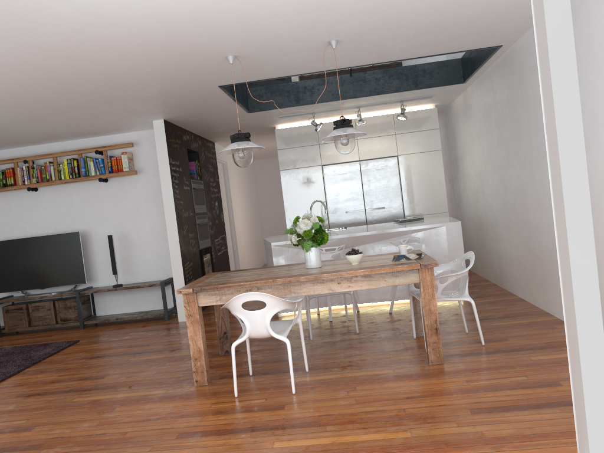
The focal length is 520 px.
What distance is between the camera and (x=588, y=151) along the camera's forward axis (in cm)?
366

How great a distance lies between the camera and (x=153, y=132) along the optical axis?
6.99 m

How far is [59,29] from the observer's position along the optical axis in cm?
326

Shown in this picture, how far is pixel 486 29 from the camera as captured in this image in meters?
4.33

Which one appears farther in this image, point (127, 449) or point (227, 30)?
point (227, 30)

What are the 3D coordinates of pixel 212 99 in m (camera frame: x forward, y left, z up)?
(5.69, 0.97, 1.38)

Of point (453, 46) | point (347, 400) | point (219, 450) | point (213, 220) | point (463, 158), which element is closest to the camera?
point (219, 450)

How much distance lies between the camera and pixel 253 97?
6.60 meters

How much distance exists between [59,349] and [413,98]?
5259mm

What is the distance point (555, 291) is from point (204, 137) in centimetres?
559

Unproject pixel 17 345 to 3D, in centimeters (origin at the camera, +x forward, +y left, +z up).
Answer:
(625, 340, -142)

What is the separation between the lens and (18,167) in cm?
705

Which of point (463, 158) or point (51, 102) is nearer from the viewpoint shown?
point (51, 102)

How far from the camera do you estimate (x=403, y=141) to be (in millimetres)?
7666

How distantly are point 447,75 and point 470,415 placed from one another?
4.66m

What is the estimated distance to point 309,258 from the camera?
13.6 feet

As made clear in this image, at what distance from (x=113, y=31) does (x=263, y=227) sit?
30.4 feet

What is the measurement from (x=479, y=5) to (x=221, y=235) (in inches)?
227

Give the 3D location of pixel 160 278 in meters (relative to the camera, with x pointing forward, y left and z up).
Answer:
(7.07, 1.92, -0.70)

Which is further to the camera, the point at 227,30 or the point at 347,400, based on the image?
the point at 227,30

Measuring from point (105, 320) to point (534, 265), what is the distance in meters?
5.17

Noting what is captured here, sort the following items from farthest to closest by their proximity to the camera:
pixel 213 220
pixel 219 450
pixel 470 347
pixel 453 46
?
pixel 213 220 > pixel 453 46 > pixel 470 347 > pixel 219 450

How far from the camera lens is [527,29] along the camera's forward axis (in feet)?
14.7
